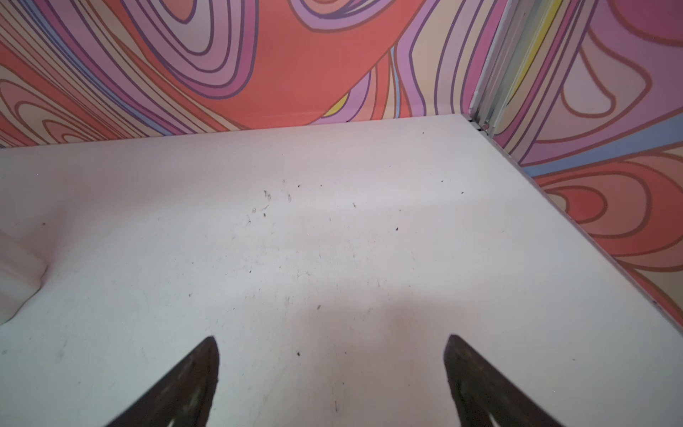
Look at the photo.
Operator: Tell me if the spot at (184, 239) is beyond 20 centimetres from the camera.
Robot: Yes.
Operator: Between the spot at (160, 233) and the spot at (456, 37), how far is it? A rough figure will do.
Robot: 46 centimetres.
Operator: Do you think the spot at (160, 233) or the spot at (152, 193) is closer to the camera?
Robot: The spot at (160, 233).
Operator: distance from camera to the spot at (282, 70)? A rough figure will do.
Robot: 37 centimetres.
